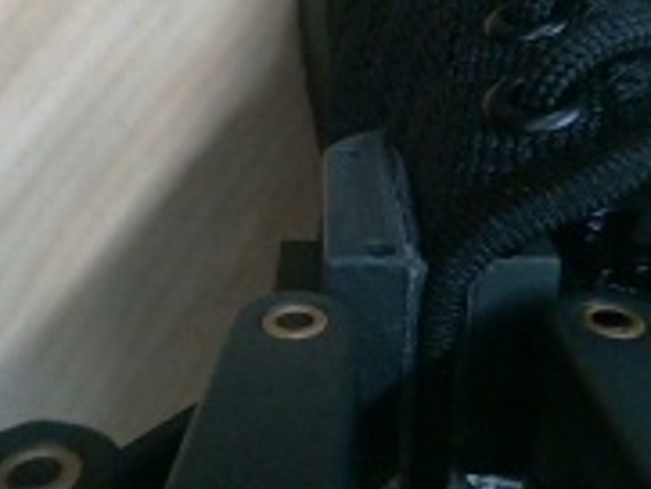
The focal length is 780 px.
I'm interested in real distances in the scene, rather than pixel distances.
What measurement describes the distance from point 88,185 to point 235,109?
0.04 metres

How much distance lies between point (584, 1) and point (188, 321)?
0.366 feet

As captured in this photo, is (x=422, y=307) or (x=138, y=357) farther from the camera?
(x=138, y=357)

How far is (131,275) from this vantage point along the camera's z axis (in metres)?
0.17

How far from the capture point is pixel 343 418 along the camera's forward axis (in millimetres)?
62

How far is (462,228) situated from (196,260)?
0.10 meters

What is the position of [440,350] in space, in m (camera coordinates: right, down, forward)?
(0.012, 0.011, 0.083)

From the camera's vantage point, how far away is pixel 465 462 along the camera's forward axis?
85 millimetres

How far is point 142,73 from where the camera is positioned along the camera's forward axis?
0.18 meters

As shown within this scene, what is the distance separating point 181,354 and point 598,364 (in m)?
0.12

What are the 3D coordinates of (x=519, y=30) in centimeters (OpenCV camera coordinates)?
(2.4, -2.6, 9.3)

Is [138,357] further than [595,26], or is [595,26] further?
[138,357]

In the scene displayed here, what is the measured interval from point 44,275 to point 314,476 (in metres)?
0.13

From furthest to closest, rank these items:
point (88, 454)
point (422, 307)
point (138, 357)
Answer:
point (138, 357) → point (422, 307) → point (88, 454)

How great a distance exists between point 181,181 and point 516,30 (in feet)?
0.34

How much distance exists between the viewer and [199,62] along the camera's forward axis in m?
0.18

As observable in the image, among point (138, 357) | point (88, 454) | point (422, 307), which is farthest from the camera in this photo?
point (138, 357)

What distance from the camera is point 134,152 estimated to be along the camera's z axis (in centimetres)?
17.8

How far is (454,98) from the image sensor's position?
96 millimetres

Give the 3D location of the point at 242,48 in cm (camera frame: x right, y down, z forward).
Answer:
(-2.0, -4.7, 18.6)

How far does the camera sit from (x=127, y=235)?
0.574 feet

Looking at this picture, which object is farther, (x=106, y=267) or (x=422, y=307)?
(x=106, y=267)

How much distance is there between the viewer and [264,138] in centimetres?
18.3
